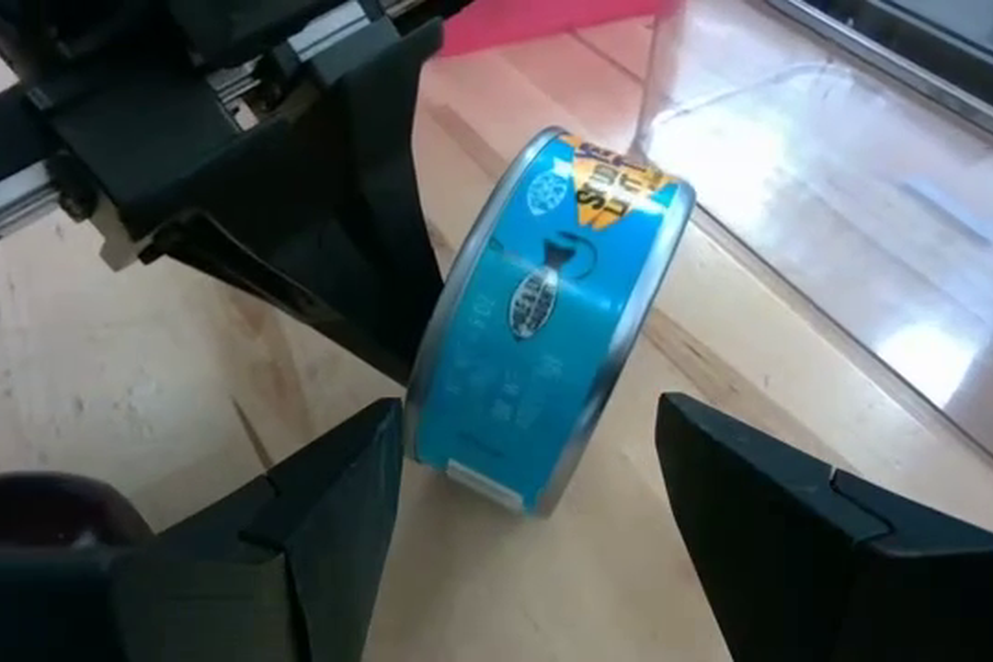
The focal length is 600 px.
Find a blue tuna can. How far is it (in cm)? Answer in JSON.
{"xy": [545, 361], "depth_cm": 10.3}
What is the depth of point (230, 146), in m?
0.094
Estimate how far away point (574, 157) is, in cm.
11.4
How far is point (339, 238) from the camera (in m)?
0.119
